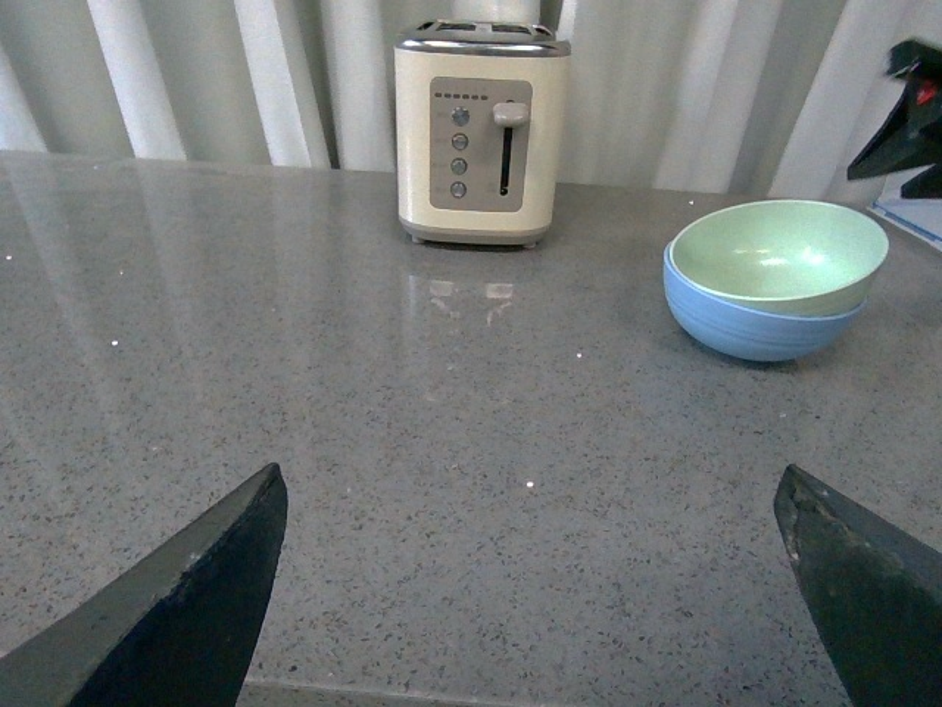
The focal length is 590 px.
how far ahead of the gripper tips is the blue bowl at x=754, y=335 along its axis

25.6 cm

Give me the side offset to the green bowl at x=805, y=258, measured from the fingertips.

24.8 cm to the right

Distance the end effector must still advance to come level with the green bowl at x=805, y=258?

34.8 cm

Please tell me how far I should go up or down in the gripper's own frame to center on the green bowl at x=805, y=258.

8.5 cm down

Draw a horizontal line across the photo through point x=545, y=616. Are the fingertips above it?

yes

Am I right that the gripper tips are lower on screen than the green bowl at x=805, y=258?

yes

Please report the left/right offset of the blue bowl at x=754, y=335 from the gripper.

17.4 cm to the right

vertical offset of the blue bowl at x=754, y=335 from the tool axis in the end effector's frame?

10.3 cm down

